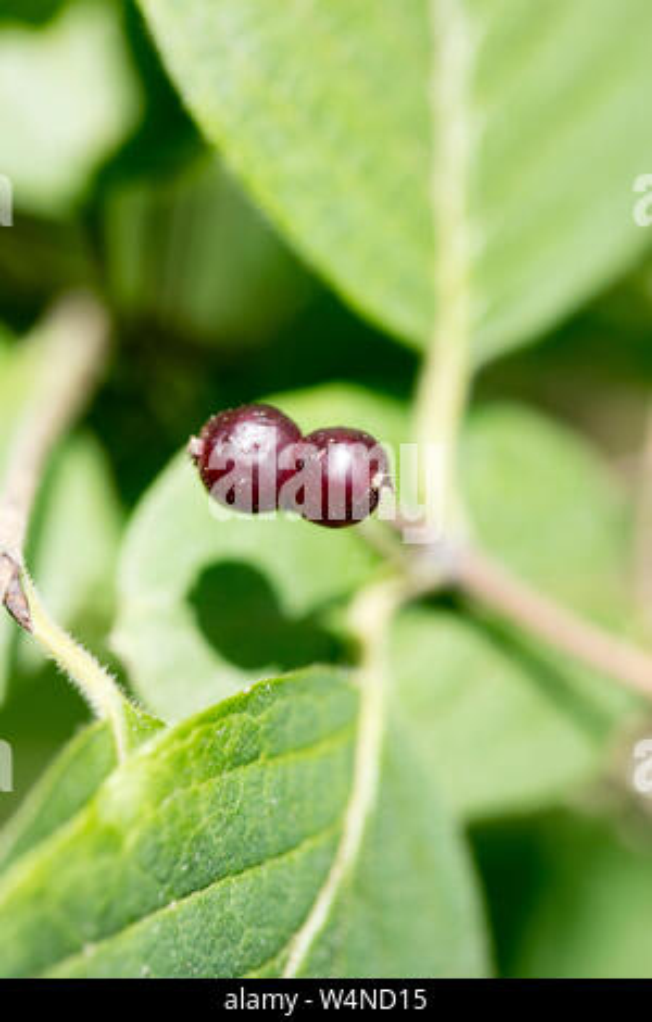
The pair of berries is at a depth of 16 centimeters.
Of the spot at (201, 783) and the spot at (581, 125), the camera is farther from the spot at (581, 125).
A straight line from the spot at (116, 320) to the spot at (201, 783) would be 9 centimeters long.
